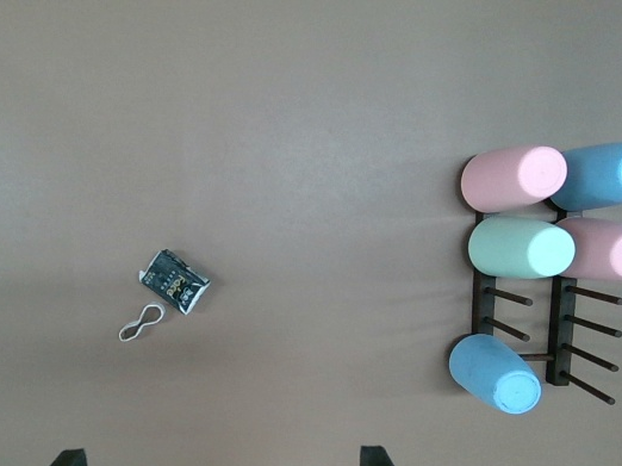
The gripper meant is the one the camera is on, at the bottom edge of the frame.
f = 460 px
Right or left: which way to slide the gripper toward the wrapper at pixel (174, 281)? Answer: left
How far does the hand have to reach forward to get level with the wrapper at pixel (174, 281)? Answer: 424 mm
